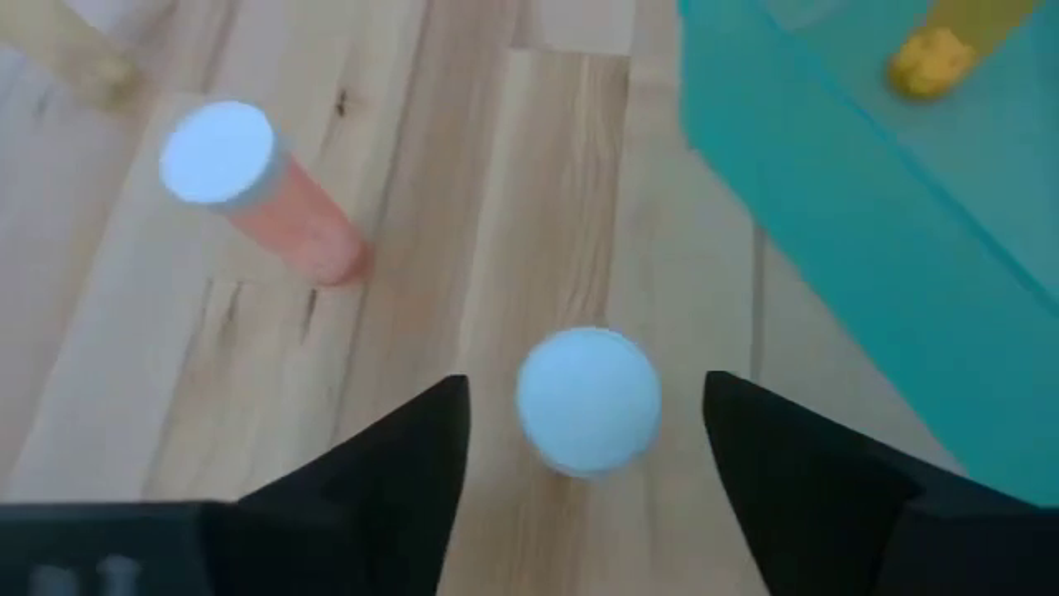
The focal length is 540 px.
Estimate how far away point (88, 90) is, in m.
0.198
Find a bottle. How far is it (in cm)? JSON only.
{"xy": [229, 171], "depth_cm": 11.7}
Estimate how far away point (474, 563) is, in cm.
14.8
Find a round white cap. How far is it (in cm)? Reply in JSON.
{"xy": [589, 388], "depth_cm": 9.7}
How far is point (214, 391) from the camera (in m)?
0.167
